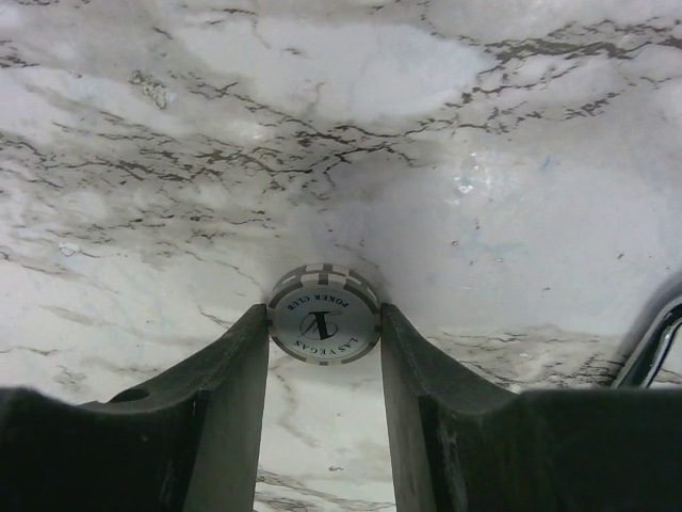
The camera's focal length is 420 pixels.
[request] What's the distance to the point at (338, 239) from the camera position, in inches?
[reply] 5.3 in.
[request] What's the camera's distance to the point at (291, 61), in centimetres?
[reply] 10.6 cm.
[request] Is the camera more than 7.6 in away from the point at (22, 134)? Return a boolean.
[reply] False
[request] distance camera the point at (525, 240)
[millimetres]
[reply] 130 mm.
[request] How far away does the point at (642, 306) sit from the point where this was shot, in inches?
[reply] 5.6 in.
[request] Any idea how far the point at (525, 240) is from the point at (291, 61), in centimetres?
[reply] 8.7 cm.
